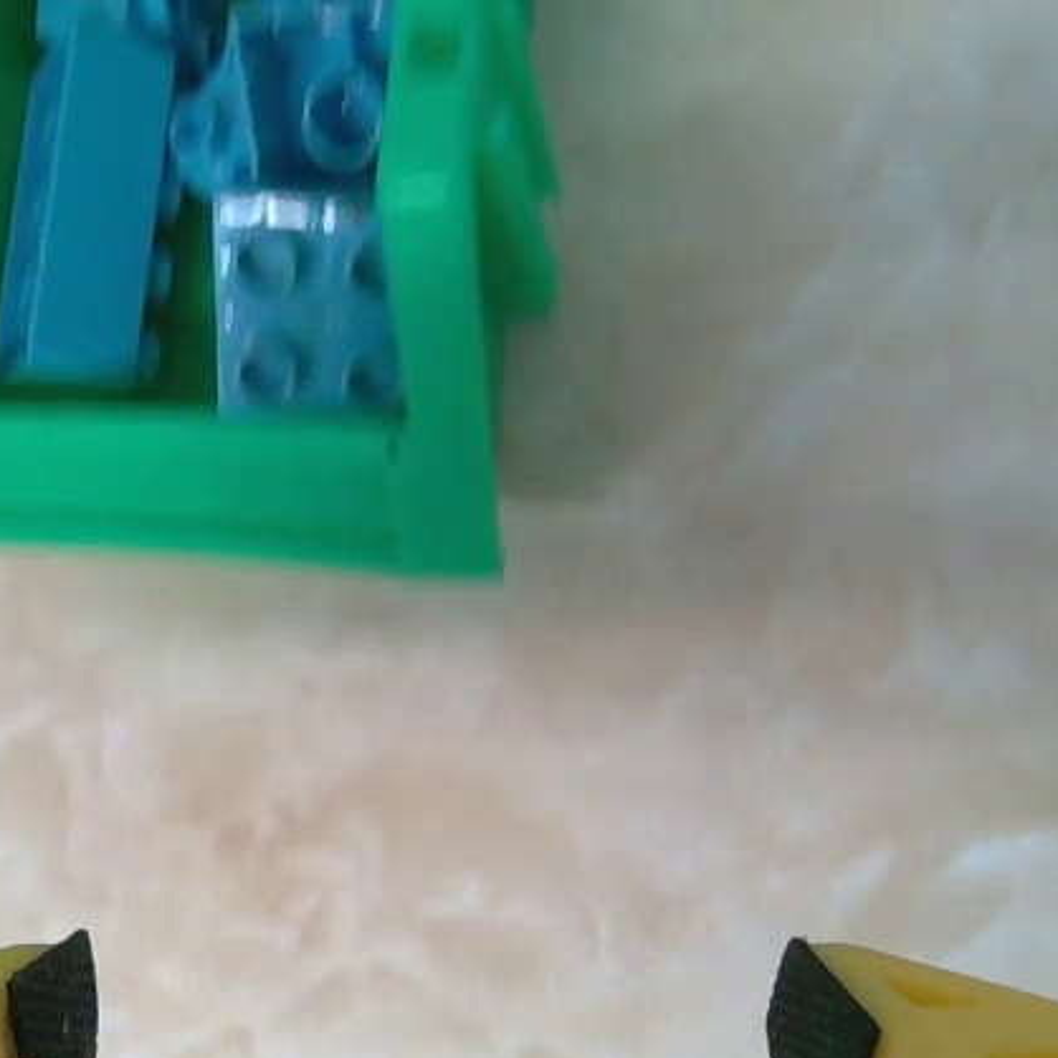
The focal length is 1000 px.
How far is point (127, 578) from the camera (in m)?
0.21
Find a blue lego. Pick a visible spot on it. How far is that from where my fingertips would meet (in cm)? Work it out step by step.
Where the fingertips would meet: at (429, 994), depth ≈ 9.3 cm
Blue lego: at (307, 348), depth ≈ 14.9 cm
Forward = object depth - fingertip depth = 14.9 - 9.3 = 5.6 cm
Right of the fingertips ≈ -1.8 cm
Down from the fingertips ≈ -7.6 cm
Total distance = sqrt(forward^2 + right^2 + down^2) = sqrt(5.6^2 + (-1.8)^2 + (-7.6)^2) = 9.6 cm
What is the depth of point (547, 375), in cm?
18.5
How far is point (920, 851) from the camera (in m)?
0.16
